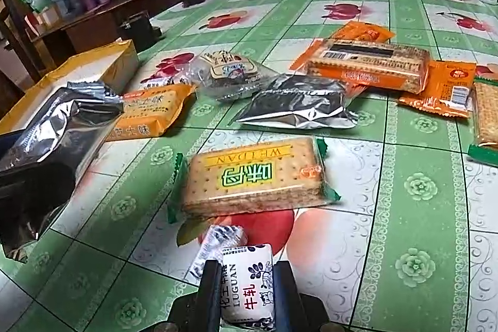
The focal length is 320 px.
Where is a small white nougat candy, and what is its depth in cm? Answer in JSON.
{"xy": [246, 297], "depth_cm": 11.3}
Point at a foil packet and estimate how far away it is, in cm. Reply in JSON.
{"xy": [292, 101], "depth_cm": 23.3}
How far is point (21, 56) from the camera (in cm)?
186.1
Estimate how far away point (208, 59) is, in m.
0.30
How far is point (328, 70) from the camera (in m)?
0.26
